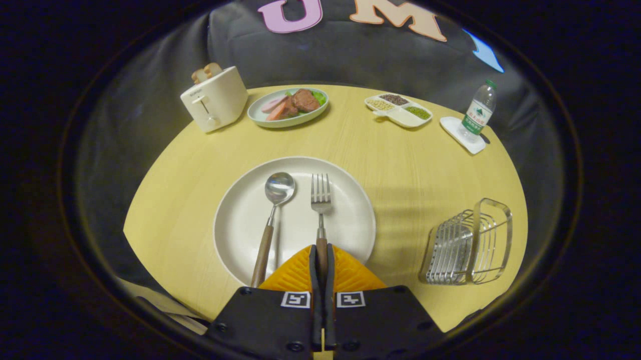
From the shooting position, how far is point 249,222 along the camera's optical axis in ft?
0.719

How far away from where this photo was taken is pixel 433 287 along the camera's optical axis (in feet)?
0.490

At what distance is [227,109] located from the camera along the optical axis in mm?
329

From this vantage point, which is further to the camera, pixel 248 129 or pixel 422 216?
pixel 248 129

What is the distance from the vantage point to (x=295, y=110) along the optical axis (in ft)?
1.150

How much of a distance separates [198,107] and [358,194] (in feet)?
1.453

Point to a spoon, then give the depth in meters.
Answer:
(273,215), 0.212 meters

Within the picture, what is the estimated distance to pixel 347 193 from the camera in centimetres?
23.2

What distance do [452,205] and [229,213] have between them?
35.8 cm

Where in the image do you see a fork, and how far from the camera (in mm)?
[320,205], 207 mm

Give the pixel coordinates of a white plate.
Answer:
(345,220)

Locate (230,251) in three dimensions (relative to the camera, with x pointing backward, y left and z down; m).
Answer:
(-0.182, 0.128, 0.103)

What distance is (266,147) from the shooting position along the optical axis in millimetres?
320

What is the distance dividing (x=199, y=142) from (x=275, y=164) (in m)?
0.339

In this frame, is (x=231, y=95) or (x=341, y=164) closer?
(x=341, y=164)

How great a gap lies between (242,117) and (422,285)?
23.74 inches

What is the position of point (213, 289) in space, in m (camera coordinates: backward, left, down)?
(-0.170, 0.182, 0.195)

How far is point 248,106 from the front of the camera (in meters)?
0.448

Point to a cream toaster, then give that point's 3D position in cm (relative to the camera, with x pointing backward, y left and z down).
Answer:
(215, 99), at (-28.2, 26.6, -24.7)

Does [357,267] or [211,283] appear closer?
[357,267]

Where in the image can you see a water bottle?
(479,111)

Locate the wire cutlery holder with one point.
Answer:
[470, 245]

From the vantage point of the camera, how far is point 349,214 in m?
0.218
